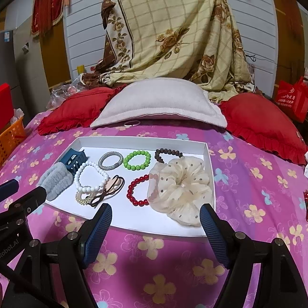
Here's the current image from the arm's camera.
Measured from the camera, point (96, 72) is 90.8 centimeters away.
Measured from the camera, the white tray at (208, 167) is 26.5 centimeters away.
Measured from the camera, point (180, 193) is 21.3 centimeters away.
